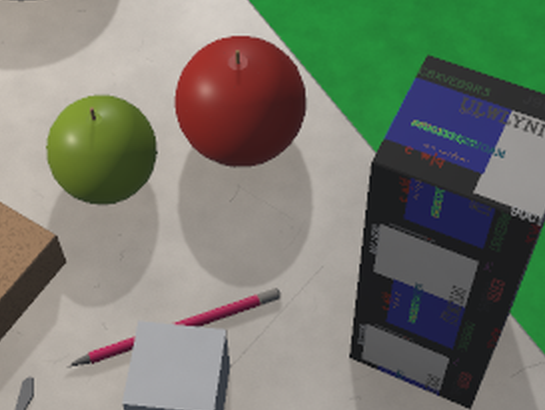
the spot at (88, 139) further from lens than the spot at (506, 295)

yep

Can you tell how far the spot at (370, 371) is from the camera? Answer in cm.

61.9

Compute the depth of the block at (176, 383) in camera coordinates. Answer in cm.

56.3

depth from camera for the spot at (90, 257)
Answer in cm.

66.2

